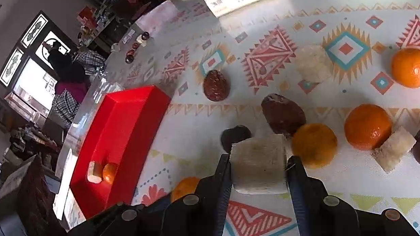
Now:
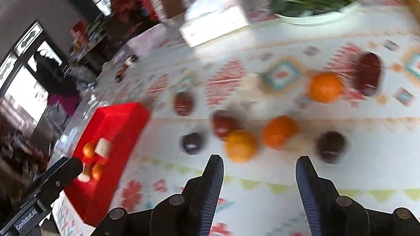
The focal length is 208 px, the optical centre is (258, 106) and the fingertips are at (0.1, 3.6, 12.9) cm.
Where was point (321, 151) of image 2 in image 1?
out of view
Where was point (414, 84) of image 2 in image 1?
out of view
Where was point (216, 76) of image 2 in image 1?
[256, 49]
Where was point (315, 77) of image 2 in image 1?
[397, 52]
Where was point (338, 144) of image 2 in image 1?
out of view
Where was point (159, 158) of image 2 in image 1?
[188, 158]
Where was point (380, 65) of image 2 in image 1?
out of view
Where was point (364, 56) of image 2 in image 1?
out of view
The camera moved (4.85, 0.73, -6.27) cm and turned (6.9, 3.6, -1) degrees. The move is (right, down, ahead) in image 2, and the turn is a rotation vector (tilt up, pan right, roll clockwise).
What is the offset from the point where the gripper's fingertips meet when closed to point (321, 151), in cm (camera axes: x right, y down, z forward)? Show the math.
In image 1: out of view, so can't triangulate
Estimated depth ≈ 16.8 cm
Right of the camera ≈ 5.3 cm
Down from the camera ≈ 3.8 cm
Offset = (right, down, depth) - fingertips = (5.3, 3.8, 16.8) - (0.1, 3.6, 12.9) = (5.2, 0.2, 3.9) cm
Would closing now pinch that exact spot? no
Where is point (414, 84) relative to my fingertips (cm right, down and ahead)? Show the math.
In image 1: out of view, so can't triangulate
Estimated depth ≈ 18.4 cm
Right of the camera ≈ 17.4 cm
Down from the camera ≈ -2.6 cm
Offset = (right, down, depth) - fingertips = (17.4, -2.6, 18.4) - (0.1, 3.6, 12.9) = (17.3, -6.2, 5.5) cm
Would closing now pinch that exact spot? no
